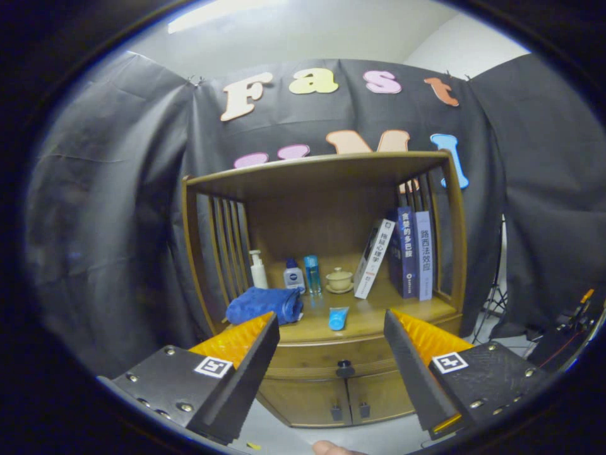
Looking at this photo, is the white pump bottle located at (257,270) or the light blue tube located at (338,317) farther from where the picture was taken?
the white pump bottle

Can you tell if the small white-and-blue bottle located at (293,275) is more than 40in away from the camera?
no

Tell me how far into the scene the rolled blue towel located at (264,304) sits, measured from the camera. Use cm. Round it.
approx. 43cm

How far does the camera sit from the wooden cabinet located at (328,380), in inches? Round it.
approx. 13in

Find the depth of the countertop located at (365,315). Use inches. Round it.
approx. 16in

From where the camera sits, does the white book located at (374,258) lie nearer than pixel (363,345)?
no

